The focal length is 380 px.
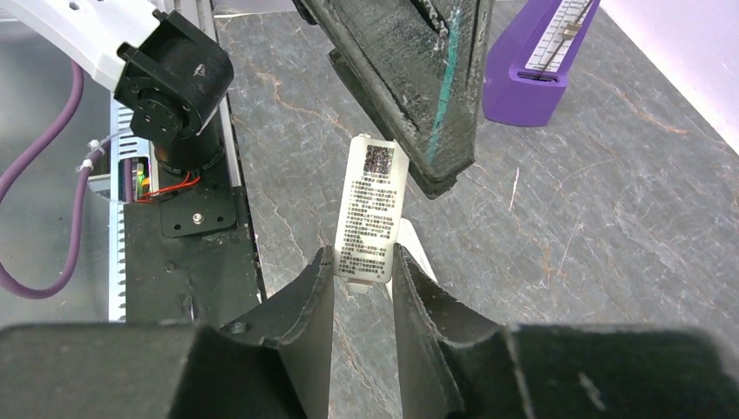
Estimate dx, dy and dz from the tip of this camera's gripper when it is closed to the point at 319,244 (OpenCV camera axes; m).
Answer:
(-0.048, 0.019, 0.240)

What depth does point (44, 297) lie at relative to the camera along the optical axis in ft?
0.925

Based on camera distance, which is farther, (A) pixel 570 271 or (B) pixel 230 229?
(A) pixel 570 271

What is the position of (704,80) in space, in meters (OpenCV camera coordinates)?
(0.544, -0.208, 0.603)

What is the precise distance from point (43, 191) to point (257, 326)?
424mm

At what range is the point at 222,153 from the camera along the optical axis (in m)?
0.410

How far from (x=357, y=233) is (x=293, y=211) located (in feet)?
0.870

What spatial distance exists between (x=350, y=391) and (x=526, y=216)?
0.915 ft

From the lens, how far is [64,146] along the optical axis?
39.8cm

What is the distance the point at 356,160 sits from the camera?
151 mm

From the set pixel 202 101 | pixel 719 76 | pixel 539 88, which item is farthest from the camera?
pixel 719 76

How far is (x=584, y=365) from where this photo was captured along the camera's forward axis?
3.2cm

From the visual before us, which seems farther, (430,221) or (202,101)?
(430,221)

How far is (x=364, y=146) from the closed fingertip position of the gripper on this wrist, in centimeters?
4.3

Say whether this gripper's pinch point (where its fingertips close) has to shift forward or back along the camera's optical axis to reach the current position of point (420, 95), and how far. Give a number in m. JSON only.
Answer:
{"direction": "back", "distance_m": 0.049}

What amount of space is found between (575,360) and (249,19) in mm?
622

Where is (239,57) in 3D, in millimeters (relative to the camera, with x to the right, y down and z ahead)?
(-173, -206, 506)

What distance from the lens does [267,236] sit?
1.262ft

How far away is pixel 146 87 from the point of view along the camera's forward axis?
0.942 ft

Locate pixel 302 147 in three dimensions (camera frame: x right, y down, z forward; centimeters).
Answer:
(-7.7, -7.3, 44.7)

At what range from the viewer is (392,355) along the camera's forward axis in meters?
0.345

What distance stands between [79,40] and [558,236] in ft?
1.594

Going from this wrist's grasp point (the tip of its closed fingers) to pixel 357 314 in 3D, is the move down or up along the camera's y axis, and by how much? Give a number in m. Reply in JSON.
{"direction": "down", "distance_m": 0.082}

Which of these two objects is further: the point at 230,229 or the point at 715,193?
the point at 715,193

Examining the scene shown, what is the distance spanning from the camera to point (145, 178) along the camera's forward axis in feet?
1.299

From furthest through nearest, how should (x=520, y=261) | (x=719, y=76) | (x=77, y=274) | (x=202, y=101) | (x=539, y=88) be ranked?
(x=719, y=76) > (x=539, y=88) > (x=520, y=261) > (x=77, y=274) > (x=202, y=101)
